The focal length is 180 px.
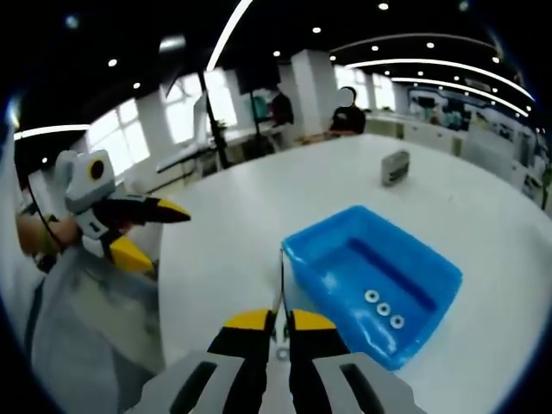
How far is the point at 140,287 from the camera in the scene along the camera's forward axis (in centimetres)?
20.6

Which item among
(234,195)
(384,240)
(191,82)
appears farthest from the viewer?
(191,82)

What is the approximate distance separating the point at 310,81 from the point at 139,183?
13.783 feet

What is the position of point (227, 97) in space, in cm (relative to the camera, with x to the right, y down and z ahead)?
(-112.7, -270.3, 322.5)

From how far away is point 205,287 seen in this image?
0.734 feet

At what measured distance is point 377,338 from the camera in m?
0.128

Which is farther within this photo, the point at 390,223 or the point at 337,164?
the point at 337,164

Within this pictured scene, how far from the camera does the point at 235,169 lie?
0.674 metres

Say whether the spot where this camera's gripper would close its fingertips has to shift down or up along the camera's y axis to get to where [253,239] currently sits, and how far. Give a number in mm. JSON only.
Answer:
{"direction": "up", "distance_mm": 30}

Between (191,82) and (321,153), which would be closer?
(321,153)

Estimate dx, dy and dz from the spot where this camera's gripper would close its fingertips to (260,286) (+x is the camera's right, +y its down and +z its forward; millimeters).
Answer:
(-27, 20, 89)

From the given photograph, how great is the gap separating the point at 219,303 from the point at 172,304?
0.241 feet

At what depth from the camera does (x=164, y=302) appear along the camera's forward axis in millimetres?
205

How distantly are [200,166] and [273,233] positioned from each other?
203.8cm

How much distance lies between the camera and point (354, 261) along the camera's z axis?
8.49 inches

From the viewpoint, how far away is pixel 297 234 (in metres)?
0.202

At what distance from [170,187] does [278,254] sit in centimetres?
392.8

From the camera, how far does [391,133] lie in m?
2.427

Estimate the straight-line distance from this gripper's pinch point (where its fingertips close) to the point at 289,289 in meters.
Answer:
0.082

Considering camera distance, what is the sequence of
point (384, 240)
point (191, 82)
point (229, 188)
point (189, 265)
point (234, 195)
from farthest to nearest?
1. point (191, 82)
2. point (229, 188)
3. point (234, 195)
4. point (189, 265)
5. point (384, 240)

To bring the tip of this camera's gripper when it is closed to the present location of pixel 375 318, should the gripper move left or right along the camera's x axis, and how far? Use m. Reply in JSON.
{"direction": "right", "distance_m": 0.094}

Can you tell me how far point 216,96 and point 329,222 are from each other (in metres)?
4.194

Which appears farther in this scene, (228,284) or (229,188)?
(229,188)

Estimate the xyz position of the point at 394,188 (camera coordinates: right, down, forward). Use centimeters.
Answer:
(26.8, -7.4, 35.7)

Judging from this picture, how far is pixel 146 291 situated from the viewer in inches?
8.31

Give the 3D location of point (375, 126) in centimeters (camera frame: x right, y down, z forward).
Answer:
(165.8, -160.8, 250.4)

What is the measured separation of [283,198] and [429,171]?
0.479 meters
